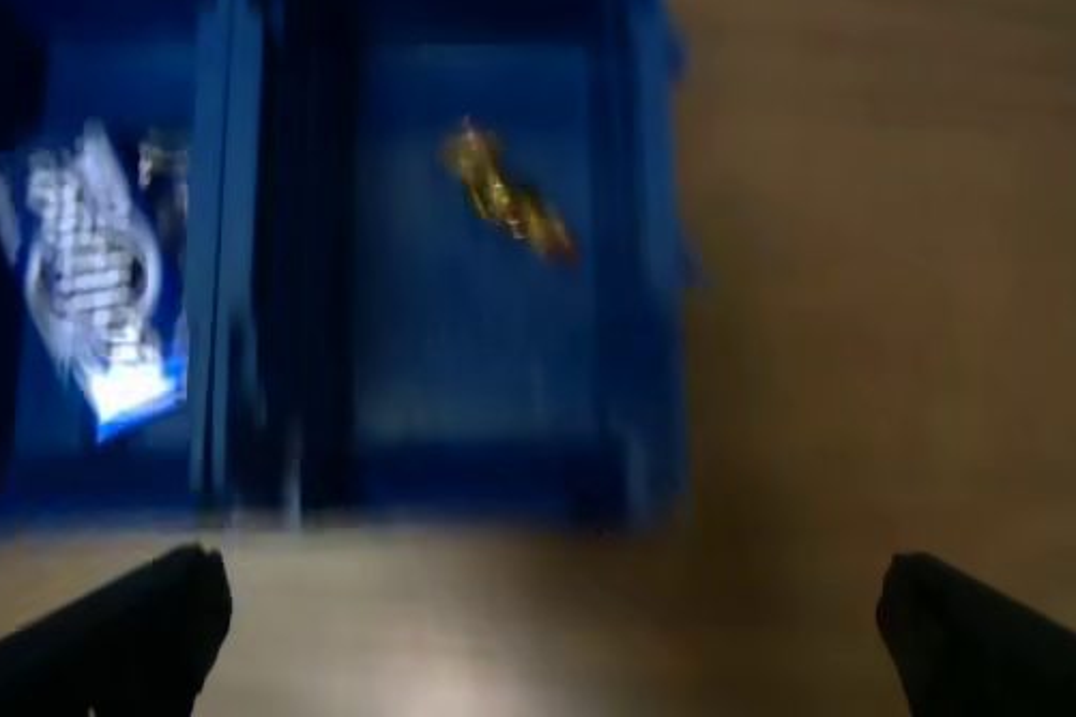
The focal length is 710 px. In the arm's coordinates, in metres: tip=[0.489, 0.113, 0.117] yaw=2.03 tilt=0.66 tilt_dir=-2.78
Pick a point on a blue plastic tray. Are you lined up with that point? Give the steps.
Blue plastic tray: pixel (452, 366)
Spot straight below the gripper: (538, 504)
Gap right in the image ≈ -0.028 m
Gap up in the image ≈ 0.041 m
Image right, in the arm's axes = (cos(yaw), sin(yaw)) = (cos(2.03), sin(2.03)) = (-0.443, 0.896)
Image up, in the arm's axes = (-sin(yaw), cos(yaw)) = (-0.896, -0.443)
Move = gap right * image right + gap up * image up = -0.028 * (-0.443, 0.896) + 0.041 * (-0.896, -0.443) = (-0.024, -0.043) m
Target = tip + move = (0.489, 0.113) + (-0.024, -0.043) = (0.465, 0.070) m
Distance to move = sqrt((-0.024)^2 + (-0.043)^2) = 0.049 m
Lined up (within 0.02 m)? 0.049 >= 0.02, so no
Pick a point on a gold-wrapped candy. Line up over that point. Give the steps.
Gold-wrapped candy: pixel (510, 205)
Spot straight below the gripper: (538, 504)
Gap right in the image ≈ -0.012 m
Gap up in the image ≈ 0.094 m
Image right, in the arm's axes = (cos(yaw), sin(yaw)) = (cos(2.03), sin(2.03)) = (-0.443, 0.896)
Image up, in the arm's axes = (-sin(yaw), cos(yaw)) = (-0.896, -0.443)
Move = gap right * image right + gap up * image up = -0.012 * (-0.443, 0.896) + 0.094 * (-0.896, -0.443) = (-0.079, -0.052) m
Target = tip + move = (0.489, 0.113) + (-0.079, -0.052) = (0.410, 0.061) m
Distance to move = sqrt((-0.079)^2 + (-0.052)^2) = 0.095 m
Already lined up (within 0.02 m)? 0.095 >= 0.02, so no
